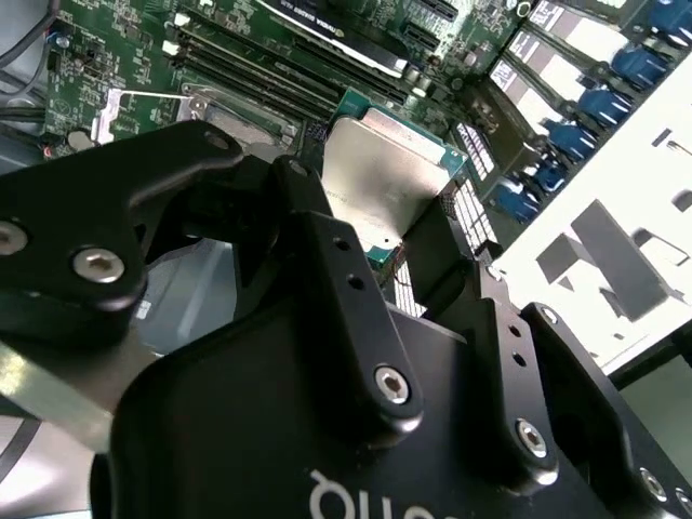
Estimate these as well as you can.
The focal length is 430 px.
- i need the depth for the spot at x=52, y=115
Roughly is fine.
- 13 in
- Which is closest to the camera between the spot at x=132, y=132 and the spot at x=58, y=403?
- The spot at x=58, y=403
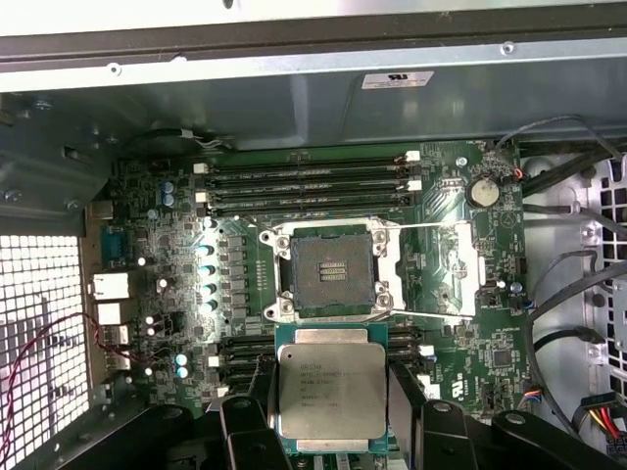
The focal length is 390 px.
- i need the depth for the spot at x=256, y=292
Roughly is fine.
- 11 in
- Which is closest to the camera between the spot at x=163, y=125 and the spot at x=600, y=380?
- The spot at x=163, y=125
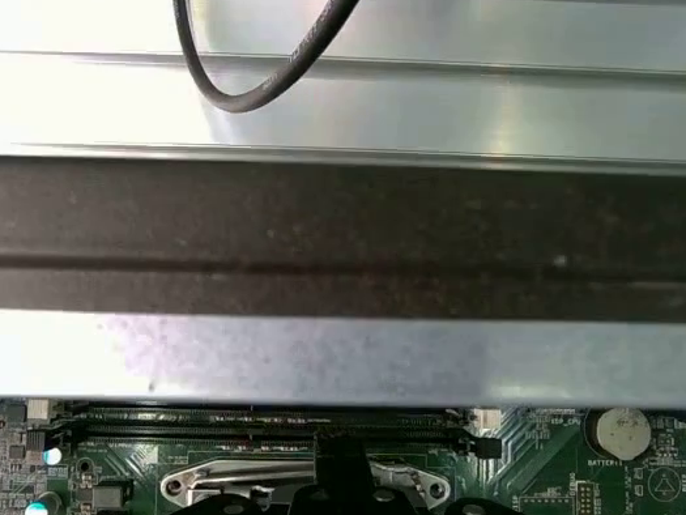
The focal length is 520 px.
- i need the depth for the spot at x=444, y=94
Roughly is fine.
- 9 in
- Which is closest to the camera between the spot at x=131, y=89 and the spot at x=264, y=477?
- The spot at x=264, y=477
